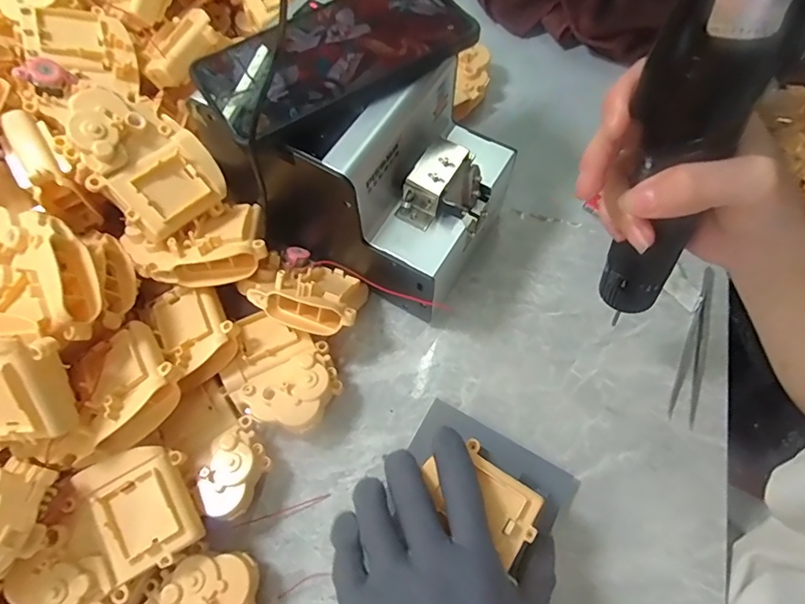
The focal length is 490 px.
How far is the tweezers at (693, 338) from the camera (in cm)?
38.3
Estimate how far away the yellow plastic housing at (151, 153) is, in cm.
33.4
